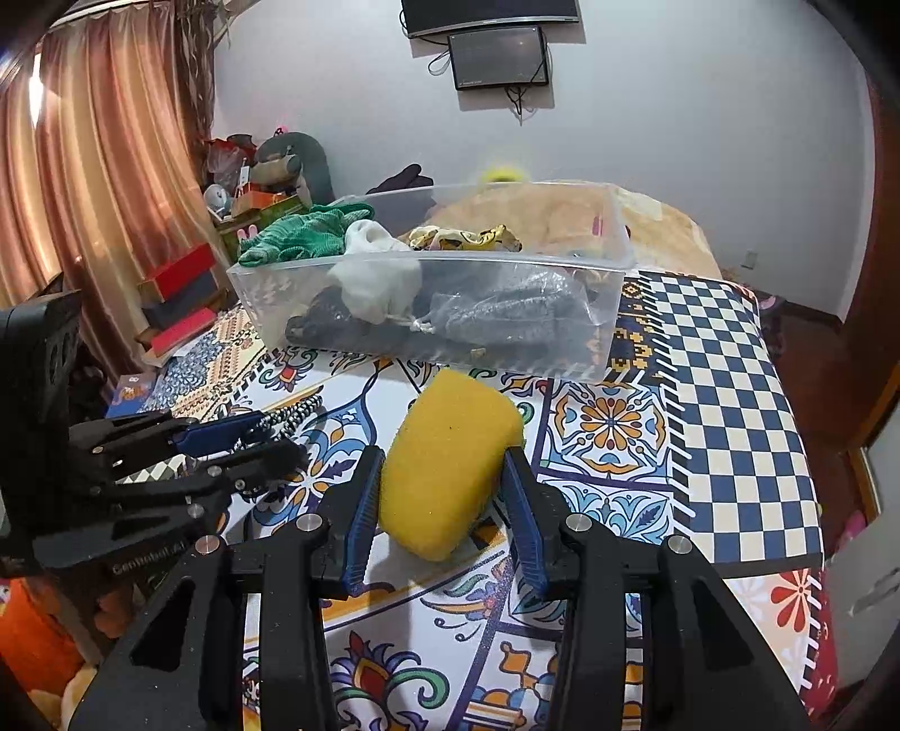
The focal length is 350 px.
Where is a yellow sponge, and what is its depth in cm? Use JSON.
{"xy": [448, 464], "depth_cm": 10.6}
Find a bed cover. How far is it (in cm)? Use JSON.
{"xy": [732, 405], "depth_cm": 14.4}
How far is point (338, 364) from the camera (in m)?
0.230
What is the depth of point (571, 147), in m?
1.186
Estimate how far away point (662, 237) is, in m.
0.603
